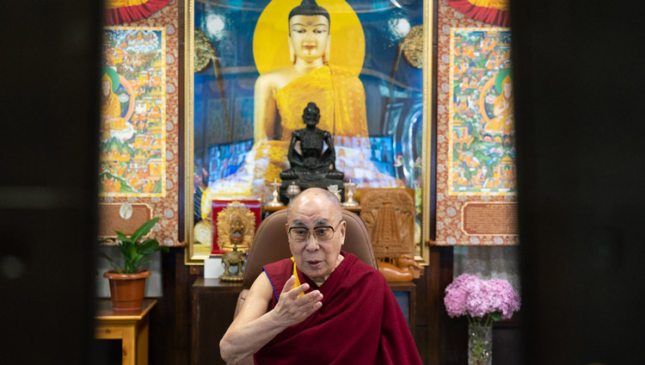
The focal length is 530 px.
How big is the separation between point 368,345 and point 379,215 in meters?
1.87

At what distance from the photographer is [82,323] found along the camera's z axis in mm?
201

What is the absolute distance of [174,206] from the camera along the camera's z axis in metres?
4.25

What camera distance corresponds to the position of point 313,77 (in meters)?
4.38

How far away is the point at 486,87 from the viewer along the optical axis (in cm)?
436

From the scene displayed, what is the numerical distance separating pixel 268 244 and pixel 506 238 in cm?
249

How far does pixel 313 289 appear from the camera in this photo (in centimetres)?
238

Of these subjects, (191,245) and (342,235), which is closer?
(342,235)

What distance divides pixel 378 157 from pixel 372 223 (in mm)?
620

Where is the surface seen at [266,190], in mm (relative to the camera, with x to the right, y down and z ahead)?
(-456, 66, 4305)

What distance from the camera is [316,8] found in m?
4.35

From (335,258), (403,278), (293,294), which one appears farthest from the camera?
(403,278)

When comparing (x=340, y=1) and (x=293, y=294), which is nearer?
(x=293, y=294)

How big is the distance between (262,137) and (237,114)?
0.90ft

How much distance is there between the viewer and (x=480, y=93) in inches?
172

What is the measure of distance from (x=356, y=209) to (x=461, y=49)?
5.29ft

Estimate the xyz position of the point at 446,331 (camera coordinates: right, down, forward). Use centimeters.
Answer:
(103, 123, 439)

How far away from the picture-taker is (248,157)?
4328 millimetres

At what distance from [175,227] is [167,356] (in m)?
1.05

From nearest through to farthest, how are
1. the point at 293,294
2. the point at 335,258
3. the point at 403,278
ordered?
the point at 293,294, the point at 335,258, the point at 403,278

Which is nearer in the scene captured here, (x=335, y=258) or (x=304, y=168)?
(x=335, y=258)

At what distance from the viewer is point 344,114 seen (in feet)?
14.3

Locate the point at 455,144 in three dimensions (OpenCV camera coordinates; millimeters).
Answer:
(1091, -314, 4363)
